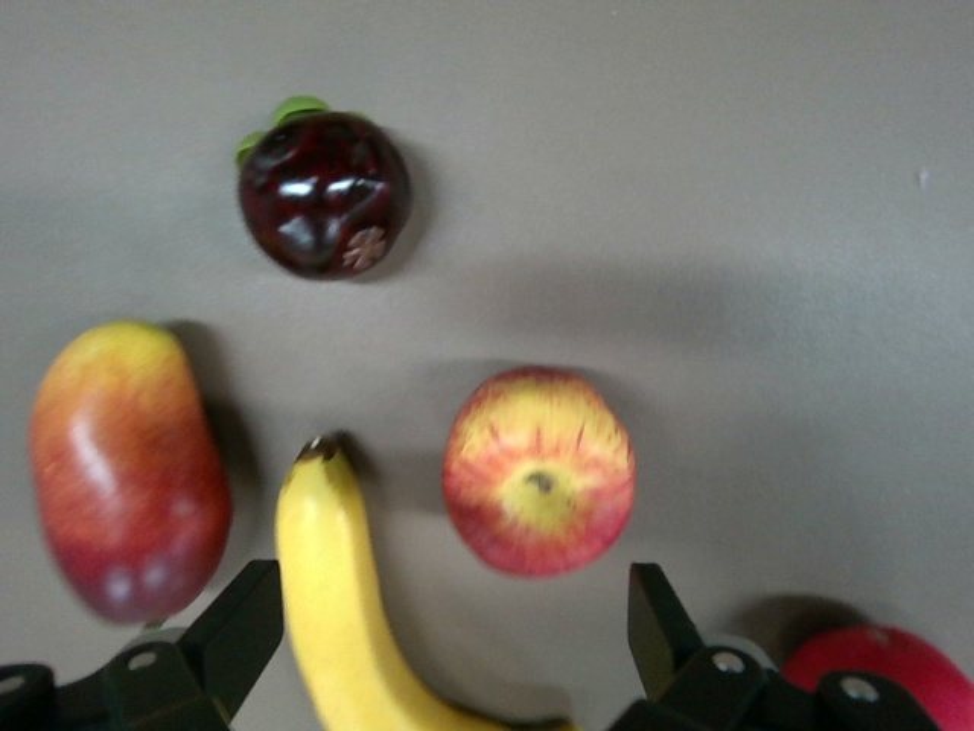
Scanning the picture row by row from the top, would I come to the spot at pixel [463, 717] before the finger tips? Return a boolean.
False.
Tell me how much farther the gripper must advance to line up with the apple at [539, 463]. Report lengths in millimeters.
36 millimeters.
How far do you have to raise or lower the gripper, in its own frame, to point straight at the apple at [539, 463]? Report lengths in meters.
Shift 0.028 meters up.
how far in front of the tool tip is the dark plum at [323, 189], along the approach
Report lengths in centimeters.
Estimated 4.1 centimeters.
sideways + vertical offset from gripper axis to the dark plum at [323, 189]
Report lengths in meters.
Go 0.045 meters left and 0.119 meters up.
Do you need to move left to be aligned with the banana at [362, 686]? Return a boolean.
true
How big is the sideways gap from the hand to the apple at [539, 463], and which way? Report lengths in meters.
0.026 meters right or so.
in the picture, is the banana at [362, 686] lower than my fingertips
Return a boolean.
True.
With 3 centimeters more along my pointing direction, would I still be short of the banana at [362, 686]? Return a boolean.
true
